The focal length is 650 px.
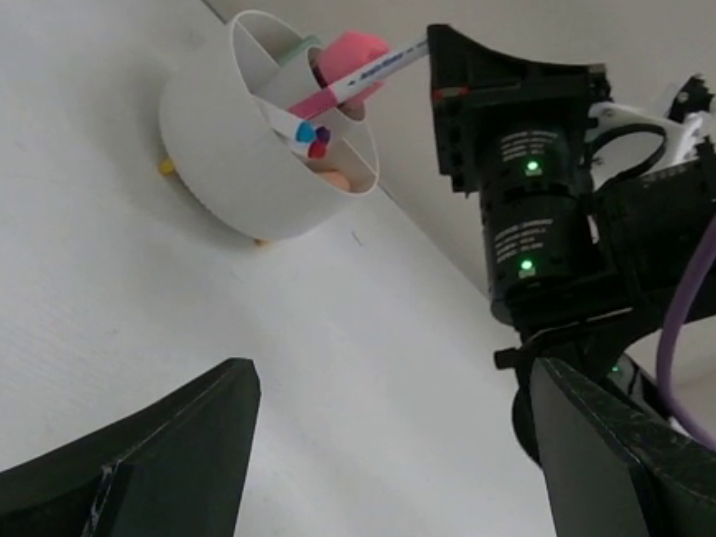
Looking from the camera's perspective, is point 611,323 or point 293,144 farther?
point 293,144

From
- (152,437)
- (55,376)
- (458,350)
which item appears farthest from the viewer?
(458,350)

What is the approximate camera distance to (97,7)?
48.2cm

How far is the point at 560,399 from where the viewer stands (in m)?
0.113

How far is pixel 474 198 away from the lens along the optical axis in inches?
30.40

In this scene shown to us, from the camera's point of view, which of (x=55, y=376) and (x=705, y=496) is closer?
(x=705, y=496)

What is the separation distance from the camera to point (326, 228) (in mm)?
591

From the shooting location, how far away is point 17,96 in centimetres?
38.7

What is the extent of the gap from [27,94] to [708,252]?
0.377 meters

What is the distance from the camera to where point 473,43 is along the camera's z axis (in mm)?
398

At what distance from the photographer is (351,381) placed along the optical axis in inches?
20.04

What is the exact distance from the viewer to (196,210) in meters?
0.463

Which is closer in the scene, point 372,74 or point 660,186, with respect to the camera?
point 660,186

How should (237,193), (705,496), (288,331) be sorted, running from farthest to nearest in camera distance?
(288,331)
(237,193)
(705,496)

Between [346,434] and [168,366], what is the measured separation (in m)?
0.152

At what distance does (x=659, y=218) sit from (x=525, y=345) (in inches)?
3.30

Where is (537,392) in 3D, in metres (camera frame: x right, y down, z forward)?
(0.039, 0.027, 0.137)

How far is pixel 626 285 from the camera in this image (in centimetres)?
28.8

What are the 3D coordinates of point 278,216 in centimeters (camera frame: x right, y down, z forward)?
(-5.5, -3.6, 46.3)

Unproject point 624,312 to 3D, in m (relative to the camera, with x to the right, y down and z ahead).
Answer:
(0.126, 0.021, 0.294)

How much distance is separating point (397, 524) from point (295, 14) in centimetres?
48.3

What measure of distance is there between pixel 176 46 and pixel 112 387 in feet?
1.015

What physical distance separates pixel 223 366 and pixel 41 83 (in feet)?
1.107
